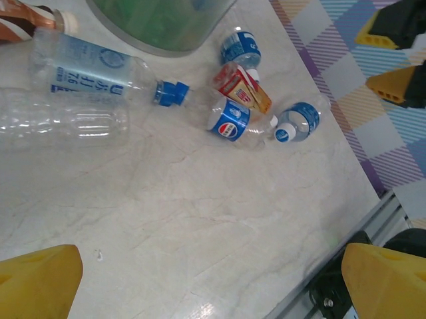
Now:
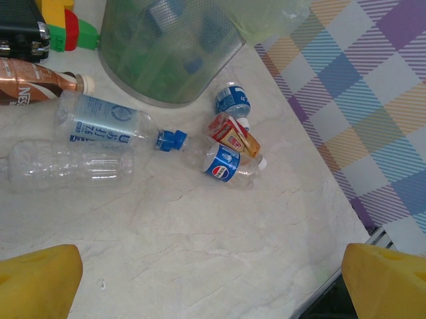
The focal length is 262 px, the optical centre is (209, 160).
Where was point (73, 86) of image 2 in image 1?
[51, 24]
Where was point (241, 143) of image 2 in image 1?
[251, 97]
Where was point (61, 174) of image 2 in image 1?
[41, 131]
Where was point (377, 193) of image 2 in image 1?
[390, 155]
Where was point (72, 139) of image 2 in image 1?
[53, 90]
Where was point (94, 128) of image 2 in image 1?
[79, 76]
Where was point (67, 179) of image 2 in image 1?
[50, 137]
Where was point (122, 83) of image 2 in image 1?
[112, 24]
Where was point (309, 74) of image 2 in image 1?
[325, 21]
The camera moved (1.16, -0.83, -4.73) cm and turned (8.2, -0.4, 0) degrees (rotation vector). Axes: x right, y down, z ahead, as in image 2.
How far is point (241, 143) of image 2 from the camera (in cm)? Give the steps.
Match in image 1: (251, 97)
Lens distortion: small
With the camera's turn undone = (251, 97) rotated by (-8.2, 0.4, 0) degrees = (252, 136)
Shift in x = 252 - 241 = 11 px
Pixels from centre = 252 - 209 = 43 px
Depth = (focal length * move right - pixels from centre * move ahead) / shift = (262 * 1.16 - 43 * (-4.73)) / 11 = (303.92 - (-203.39)) / 11 = 507.31 / 11 = 46.1 cm
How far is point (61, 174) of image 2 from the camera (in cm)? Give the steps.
Match in image 1: (41, 131)
Lens distortion: small
With the camera's turn undone = (41, 131) rotated by (-8.2, 0.4, 0) degrees = (44, 169)
Shift in x = 44 - 61 = -17 px
Pixels from centre = 44 - 209 = -165 px
Depth = (focal length * move right - pixels from centre * move ahead) / shift = (262 * 1.16 - (-165) * (-4.73)) / (-17) = (303.92 - 780.45) / (-17) = -476.53 / (-17) = 28.0 cm
